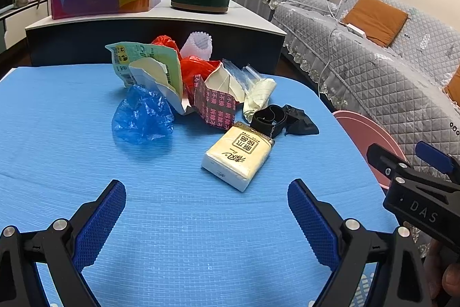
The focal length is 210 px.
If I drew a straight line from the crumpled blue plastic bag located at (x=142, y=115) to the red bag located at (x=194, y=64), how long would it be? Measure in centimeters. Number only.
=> 12.1
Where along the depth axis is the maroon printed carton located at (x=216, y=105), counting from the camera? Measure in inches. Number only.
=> 10.6
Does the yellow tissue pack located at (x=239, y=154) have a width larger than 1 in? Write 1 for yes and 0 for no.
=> 1
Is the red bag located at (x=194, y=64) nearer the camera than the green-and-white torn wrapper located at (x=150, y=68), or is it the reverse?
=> green-and-white torn wrapper
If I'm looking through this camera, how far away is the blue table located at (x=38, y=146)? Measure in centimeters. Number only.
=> 20.0
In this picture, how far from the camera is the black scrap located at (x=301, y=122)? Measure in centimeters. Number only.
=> 28.3
